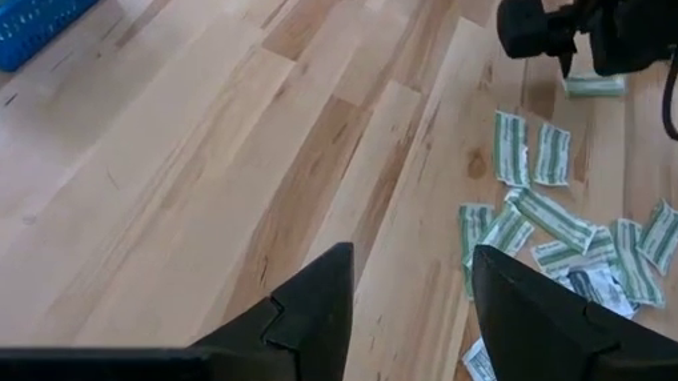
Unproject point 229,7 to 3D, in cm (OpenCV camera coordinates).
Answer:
(-10.7, -18.1, 43.8)

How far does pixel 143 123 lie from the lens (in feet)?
1.171

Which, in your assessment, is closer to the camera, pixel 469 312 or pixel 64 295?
pixel 64 295

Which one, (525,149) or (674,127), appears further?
(674,127)

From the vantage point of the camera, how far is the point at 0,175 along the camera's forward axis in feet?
1.042

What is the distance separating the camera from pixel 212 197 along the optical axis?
1.102 feet

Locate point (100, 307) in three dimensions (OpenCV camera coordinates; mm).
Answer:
(-151, 75, 286)

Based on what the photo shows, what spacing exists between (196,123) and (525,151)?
306 millimetres

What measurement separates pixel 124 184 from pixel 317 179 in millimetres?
143

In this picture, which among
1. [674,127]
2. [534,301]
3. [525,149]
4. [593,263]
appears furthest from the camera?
[674,127]

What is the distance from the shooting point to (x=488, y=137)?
416 millimetres

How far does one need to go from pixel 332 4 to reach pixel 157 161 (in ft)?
0.835

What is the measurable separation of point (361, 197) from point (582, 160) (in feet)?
0.803

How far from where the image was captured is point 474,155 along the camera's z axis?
0.402 metres

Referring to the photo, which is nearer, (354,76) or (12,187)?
(12,187)

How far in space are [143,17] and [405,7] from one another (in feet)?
0.892

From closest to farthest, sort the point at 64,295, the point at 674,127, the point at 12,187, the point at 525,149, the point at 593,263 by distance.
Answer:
the point at 64,295 → the point at 12,187 → the point at 593,263 → the point at 525,149 → the point at 674,127

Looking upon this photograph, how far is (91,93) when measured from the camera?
36.2cm

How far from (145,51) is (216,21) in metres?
0.073

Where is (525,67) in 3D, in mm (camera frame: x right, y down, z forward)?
(215, -142, 480)

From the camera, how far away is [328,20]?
45.5 centimetres

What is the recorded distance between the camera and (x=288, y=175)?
1.171ft

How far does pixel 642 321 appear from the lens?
0.345 meters
